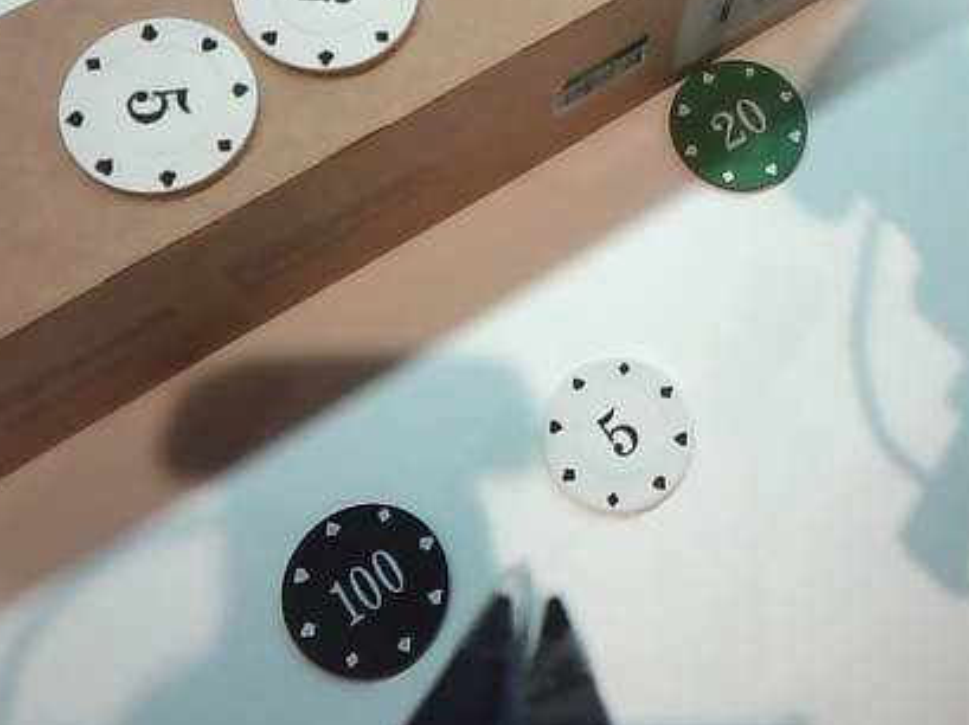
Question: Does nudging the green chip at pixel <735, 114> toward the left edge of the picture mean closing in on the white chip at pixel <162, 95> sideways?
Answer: Yes

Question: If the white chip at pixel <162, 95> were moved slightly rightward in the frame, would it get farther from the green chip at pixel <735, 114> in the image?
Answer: No

